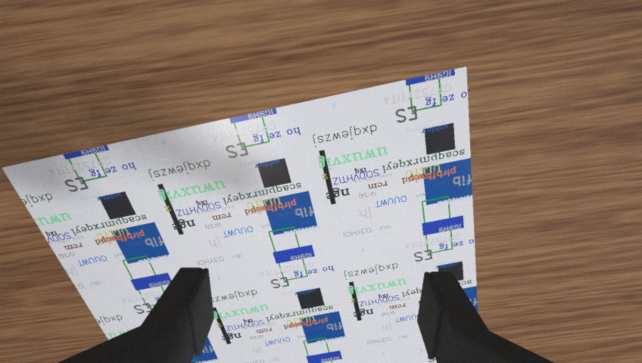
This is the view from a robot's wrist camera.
Input: Forward gap along the tool axis between gripper tips and the sheet of paper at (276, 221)?
1) 5.8 cm 2) 2.9 cm 3) 1.4 cm 4) 0.7 cm
Output: 1
Input: Would a 2.3 cm advance of the TCP along its approach vector fall short of the point at (224, 223)?
1) No 2) Yes
Output: 2
Input: how far the point at (353, 215) from gripper fingers
1) 15.0 cm 2) 23.3 cm 3) 6.2 cm 4) 9.6 cm
Output: 3
